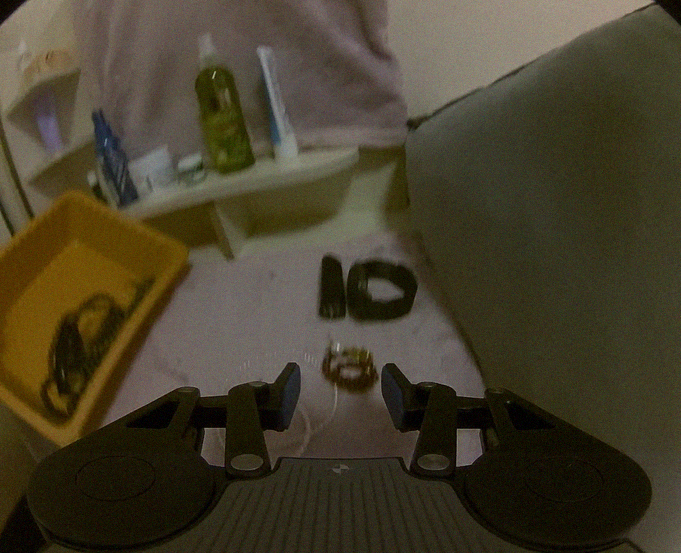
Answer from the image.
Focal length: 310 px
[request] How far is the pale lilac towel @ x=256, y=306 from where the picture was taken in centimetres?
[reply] ~29.6 centimetres.
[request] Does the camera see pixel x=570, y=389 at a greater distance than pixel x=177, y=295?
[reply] Nope.
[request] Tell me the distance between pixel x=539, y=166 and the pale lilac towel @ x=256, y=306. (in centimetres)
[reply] ~25.9 centimetres.
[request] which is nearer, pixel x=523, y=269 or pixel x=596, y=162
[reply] Pixel x=596, y=162.
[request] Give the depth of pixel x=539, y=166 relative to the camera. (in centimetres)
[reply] ~13.5 centimetres.
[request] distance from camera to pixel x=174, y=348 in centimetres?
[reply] ~26.5 centimetres.
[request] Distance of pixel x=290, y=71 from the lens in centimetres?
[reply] ~29.7 centimetres.
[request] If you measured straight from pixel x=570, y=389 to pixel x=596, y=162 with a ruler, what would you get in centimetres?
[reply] ~11.5 centimetres.
